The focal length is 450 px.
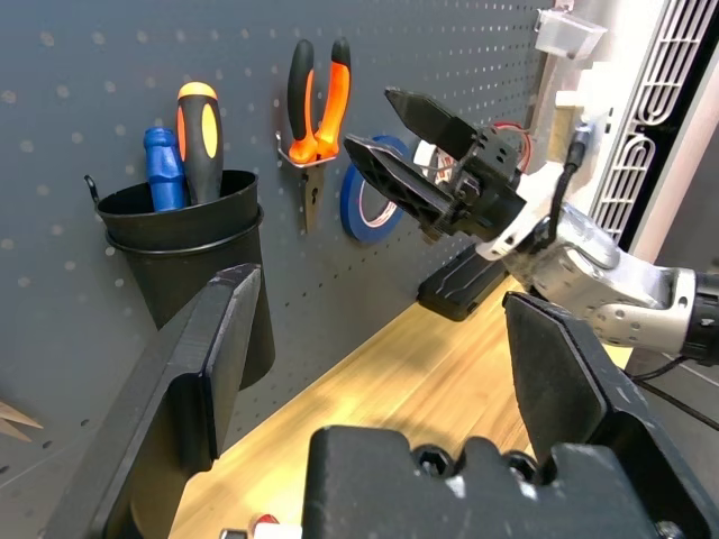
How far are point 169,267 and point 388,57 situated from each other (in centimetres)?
30.3

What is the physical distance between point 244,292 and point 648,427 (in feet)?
0.289

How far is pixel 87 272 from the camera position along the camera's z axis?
0.270 meters

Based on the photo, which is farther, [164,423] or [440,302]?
[440,302]

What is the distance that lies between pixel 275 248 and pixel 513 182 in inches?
7.84

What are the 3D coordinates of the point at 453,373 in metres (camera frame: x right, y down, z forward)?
(0.120, 0.126, 0.556)

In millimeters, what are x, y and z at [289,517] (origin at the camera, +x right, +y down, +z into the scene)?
(-64, 228, 411)

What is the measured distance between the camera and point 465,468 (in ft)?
0.199

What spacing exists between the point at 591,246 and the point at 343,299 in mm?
255

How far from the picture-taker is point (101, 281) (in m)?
0.278

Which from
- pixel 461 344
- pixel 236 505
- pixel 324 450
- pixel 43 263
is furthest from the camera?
pixel 461 344

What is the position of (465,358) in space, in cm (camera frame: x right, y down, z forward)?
(14.0, 11.2, 57.6)

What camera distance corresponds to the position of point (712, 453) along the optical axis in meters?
1.085

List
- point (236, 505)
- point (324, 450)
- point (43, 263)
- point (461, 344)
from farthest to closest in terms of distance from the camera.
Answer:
1. point (461, 344)
2. point (236, 505)
3. point (43, 263)
4. point (324, 450)

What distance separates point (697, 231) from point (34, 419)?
1.156 metres

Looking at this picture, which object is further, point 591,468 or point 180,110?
point 180,110

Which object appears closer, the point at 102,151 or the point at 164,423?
the point at 164,423

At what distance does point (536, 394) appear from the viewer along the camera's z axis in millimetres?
103

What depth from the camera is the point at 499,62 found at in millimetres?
604

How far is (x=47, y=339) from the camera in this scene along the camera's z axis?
0.264 metres

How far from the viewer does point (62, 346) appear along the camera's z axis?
0.271 metres

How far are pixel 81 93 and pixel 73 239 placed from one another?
0.269 feet

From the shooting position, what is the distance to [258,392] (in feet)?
1.386
